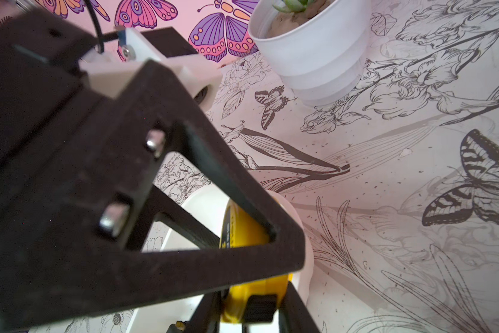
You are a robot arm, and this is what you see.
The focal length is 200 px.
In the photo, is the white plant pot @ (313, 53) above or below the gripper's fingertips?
The white plant pot @ (313, 53) appears above the gripper's fingertips in the photo.

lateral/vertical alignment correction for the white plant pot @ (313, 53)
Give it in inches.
Go 2.4 inches to the right and 4.0 inches up.

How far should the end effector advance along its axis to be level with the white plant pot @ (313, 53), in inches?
The white plant pot @ (313, 53): 6.7 inches.

